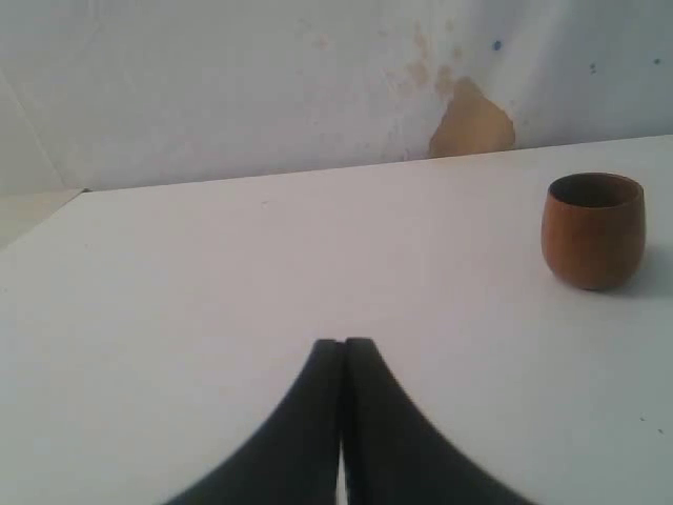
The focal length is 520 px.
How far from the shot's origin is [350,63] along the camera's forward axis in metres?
0.660

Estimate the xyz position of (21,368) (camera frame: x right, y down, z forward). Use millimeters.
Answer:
(-263, 117, 439)

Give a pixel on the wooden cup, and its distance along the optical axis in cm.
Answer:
(592, 231), 38.1 cm

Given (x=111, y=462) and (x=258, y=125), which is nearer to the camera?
(x=111, y=462)

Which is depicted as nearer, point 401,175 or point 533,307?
point 533,307

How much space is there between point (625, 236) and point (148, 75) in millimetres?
603

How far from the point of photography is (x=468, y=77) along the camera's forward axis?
2.133ft

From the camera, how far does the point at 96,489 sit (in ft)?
1.057

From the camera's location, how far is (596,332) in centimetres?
37.1

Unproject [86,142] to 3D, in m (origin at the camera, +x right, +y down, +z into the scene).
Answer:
(-0.367, -0.129, 0.773)

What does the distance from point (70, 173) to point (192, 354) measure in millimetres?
517

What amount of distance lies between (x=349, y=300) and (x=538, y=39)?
15.76 inches

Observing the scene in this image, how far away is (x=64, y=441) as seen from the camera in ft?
1.184

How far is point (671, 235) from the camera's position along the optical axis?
0.461 m

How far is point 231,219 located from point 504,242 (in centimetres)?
32.4

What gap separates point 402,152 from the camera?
714 millimetres

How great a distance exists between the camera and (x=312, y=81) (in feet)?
2.229

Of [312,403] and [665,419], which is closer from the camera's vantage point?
[312,403]
